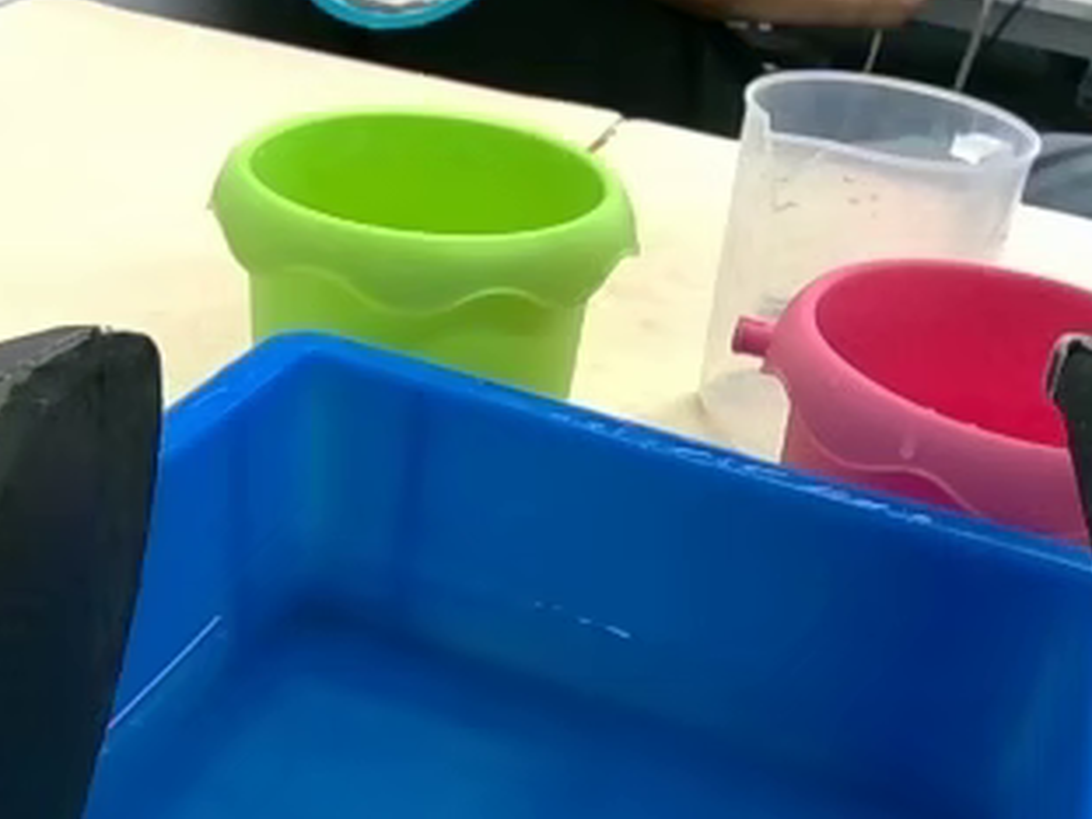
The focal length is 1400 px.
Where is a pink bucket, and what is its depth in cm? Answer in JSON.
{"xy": [911, 362], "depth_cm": 39.1}
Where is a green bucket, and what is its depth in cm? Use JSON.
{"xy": [516, 253], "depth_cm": 36.4}
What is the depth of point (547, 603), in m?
0.32
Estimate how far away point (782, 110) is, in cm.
46.9
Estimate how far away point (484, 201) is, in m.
0.44
